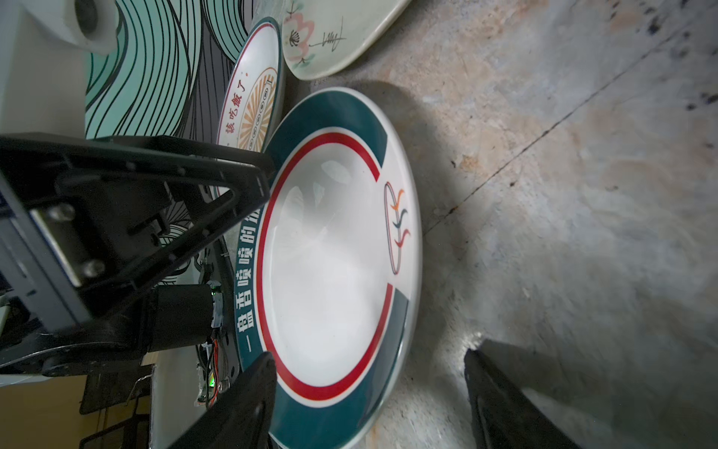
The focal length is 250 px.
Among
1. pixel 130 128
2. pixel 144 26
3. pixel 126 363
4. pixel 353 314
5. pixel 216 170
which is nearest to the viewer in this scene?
pixel 216 170

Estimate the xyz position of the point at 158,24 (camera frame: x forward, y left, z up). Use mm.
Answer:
(383, 322, 279)

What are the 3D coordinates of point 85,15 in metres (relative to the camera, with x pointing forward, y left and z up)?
(0.124, 0.140, 0.094)

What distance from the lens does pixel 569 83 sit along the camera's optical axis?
0.086m

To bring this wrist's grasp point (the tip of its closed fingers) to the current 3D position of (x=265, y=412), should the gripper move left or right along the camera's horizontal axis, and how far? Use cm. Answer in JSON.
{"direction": "left", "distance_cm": 3.3}

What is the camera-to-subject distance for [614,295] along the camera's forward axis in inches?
2.84

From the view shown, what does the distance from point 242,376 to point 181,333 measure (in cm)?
24.6

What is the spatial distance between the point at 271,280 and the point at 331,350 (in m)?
0.093

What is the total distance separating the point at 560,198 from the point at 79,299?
17.1cm

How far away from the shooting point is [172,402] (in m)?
0.449

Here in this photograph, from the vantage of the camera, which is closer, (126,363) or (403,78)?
(403,78)

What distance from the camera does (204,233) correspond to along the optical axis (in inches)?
4.37

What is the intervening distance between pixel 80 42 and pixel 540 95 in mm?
207

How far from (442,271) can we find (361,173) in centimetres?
6.7

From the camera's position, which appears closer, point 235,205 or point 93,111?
point 235,205

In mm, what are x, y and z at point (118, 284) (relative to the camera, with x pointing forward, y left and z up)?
(97, 97, -23)

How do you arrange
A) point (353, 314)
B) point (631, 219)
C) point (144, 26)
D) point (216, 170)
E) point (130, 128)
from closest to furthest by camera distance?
point (631, 219)
point (216, 170)
point (353, 314)
point (144, 26)
point (130, 128)

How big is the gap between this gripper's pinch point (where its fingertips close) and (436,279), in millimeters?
44

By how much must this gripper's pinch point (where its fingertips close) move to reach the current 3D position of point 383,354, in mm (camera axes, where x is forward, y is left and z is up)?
(11, -7, -1)

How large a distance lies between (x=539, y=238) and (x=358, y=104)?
98 millimetres

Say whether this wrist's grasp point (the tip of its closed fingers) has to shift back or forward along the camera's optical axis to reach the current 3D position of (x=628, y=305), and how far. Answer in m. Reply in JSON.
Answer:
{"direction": "back", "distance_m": 0.025}

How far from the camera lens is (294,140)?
0.192 m

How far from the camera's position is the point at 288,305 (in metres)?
0.193

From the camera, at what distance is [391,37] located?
153mm

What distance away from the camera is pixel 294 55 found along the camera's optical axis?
0.210 m

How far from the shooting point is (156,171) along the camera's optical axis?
98 millimetres
